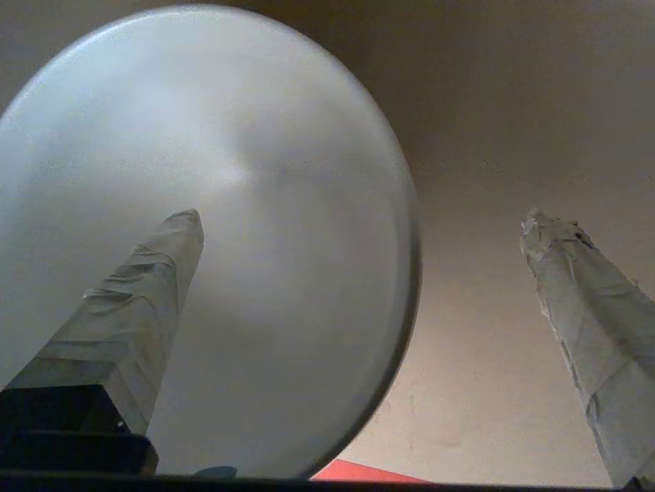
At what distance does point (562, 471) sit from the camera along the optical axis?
11.02 inches

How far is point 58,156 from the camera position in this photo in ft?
0.569

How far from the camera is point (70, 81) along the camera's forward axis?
163 mm

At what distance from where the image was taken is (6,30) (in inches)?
8.51

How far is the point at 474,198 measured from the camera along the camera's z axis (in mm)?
186

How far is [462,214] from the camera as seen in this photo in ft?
0.611
